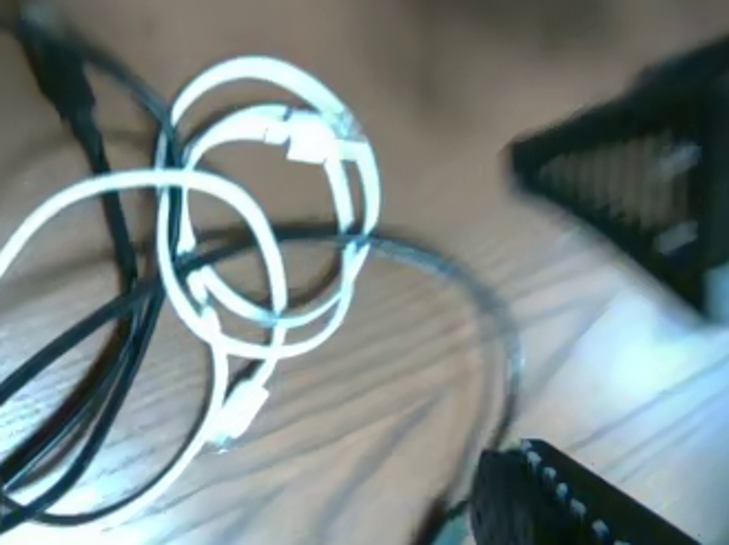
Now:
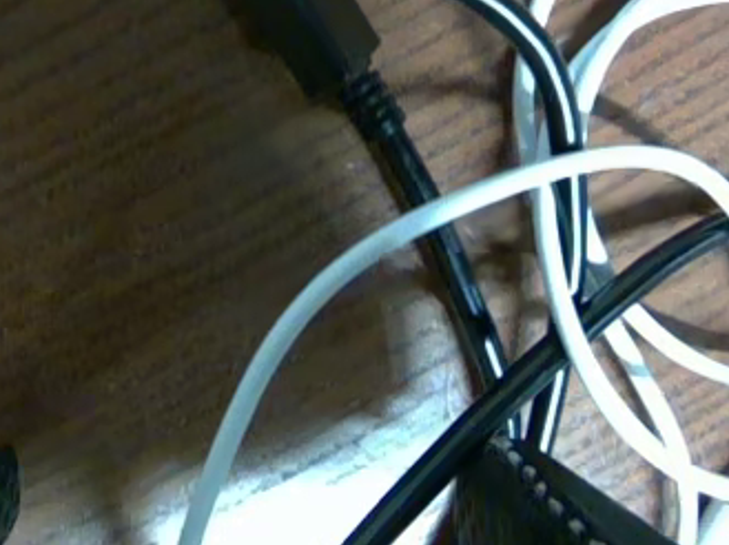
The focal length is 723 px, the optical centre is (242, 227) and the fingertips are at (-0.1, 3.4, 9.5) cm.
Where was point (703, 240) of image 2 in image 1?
[245, 247]
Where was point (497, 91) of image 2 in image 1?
[150, 147]
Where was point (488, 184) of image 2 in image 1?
[137, 174]
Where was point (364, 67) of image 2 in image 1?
[87, 111]
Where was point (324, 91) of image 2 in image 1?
[67, 117]
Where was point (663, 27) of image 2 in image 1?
[229, 145]
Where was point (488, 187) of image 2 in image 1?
[137, 175]
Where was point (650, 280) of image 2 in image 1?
[209, 252]
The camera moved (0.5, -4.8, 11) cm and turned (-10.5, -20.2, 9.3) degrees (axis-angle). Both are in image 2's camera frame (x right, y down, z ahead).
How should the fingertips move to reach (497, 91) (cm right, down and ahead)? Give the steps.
In image 1: (150, 147)
Lens distortion: small
With the camera's turn undone = (150, 147) rotated by (10.5, 20.2, -9.3) degrees = (385, 1)
Parallax in x = 385 − 497 = -112 px
Pixels from centre = 385 − 242 = 143 px
Depth = (focal length × move right − pixels from centre × move ahead) ÷ parallax = (723 × 0.5 − 143 × 11) ÷ (-112) = (361.5 − 1573) ÷ (-112) = -1211.5 ÷ (-112) = 10.8 cm
Right of the camera = (x − centre x) × depth ÷ focal length = (497 − 242) × 10.8 ÷ 723 = 3.8 cm
Down from the camera = (y − centre y) × depth ÷ focal length = (91 − 227) × 10.8 ÷ 723 = -2.0 cm
From the fingertips = (right, down, depth) − fingertips = (3.8, -2.0, 10.8) − (-0.1, 3.4, 9.5) = (3.9, -5.4, 1.3) cm
Between the fingers? no
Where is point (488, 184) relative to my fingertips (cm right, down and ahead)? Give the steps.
In image 1: (137, 174)
Lens distortion: small
With the camera's turn undone = (137, 174) rotated by (10.5, 20.2, -9.3) degrees = (376, 33)
Parallax in y = 33 − 184 = -151 px
Pixels from centre = 33 − 227 = -194 px
Depth = (focal length × move down − pixels from centre × move ahead) ÷ parallax = (723 × (-4.8) − (-194) × 11) ÷ (-151) = (-3470.4 − (-2134)) ÷ (-151) = -1336.4 ÷ (-151) = 8.9 cm
Right of the camera = (x − centre x) × depth ÷ focal length = (488 − 242) × 8.9 ÷ 723 = 3.0 cm
Down from the camera = (y − centre y) × depth ÷ focal length = (184 − 227) × 8.9 ÷ 723 = -0.5 cm
From the fingertips = (right, down, depth) − fingertips = (3.0, -0.5, 8.9) − (-0.1, 3.4, 9.5) = (3.1, -3.9, -0.6) cm
Between the fingers? no
